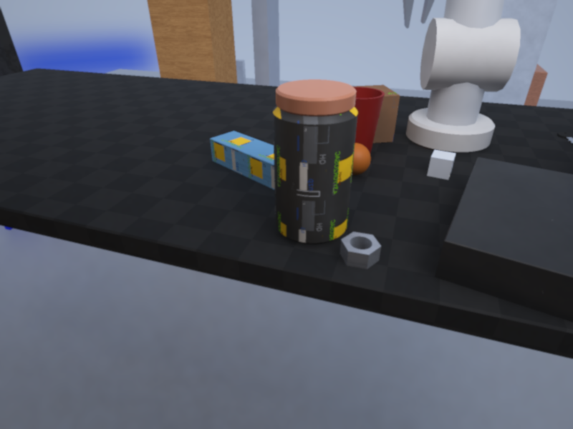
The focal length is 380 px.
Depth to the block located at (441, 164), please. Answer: I'd estimate 492 mm.
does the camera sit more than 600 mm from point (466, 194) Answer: nope
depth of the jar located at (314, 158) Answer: About 322 mm.
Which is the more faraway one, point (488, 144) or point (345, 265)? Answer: I'd go with point (488, 144).
